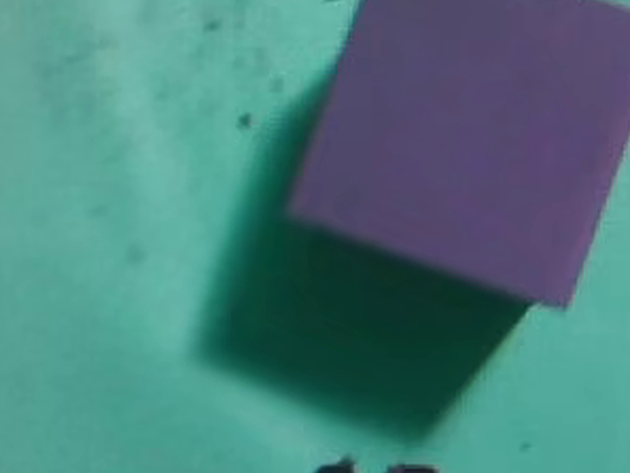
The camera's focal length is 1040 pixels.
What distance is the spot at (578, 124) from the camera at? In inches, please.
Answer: About 8 in.
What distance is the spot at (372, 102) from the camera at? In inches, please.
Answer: About 8 in.
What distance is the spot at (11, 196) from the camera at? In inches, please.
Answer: About 10 in.
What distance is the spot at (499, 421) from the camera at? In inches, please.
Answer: About 9 in.
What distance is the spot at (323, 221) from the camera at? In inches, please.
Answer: About 8 in.
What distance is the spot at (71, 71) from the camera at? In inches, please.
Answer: About 10 in.
